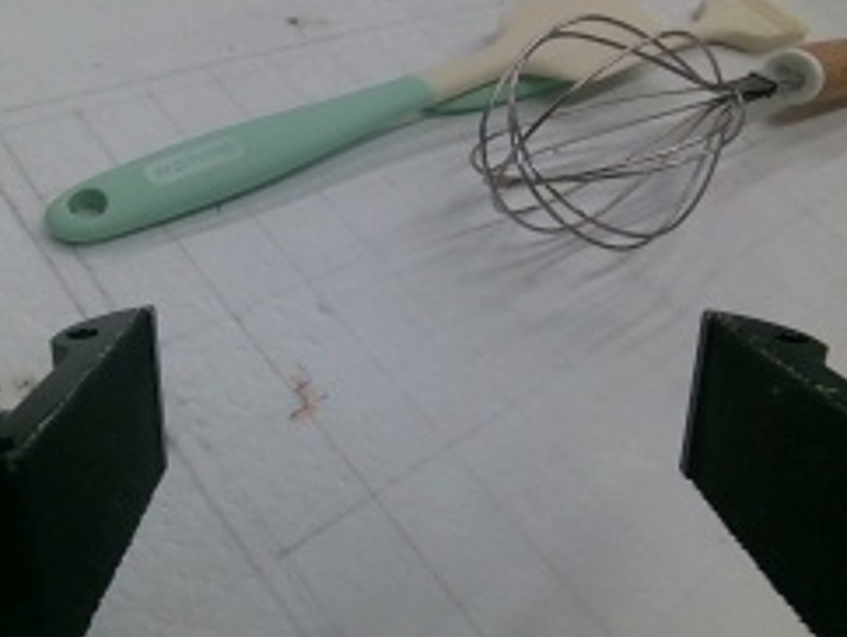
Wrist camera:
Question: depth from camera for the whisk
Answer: 9 in

